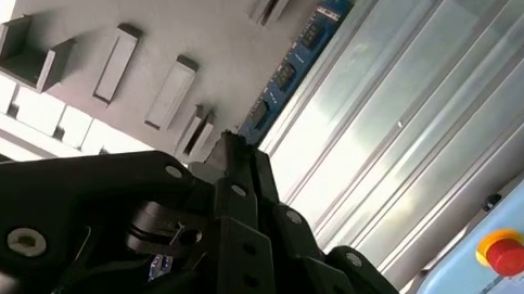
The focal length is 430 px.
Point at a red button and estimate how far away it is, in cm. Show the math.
Pixel: (509, 258)
Opposite edges: (494, 243), (523, 272)
Size in the image = sqrt((523 - 494)**2 + (272 - 243)**2) = 41 px
Physical size ~ 3.0 cm
Distance from the camera = focal length * physical size / size in the image = 430 * 3.0 / 41 = 31.5 cm
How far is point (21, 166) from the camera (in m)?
0.090
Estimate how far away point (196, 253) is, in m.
0.104
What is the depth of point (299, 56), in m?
0.166
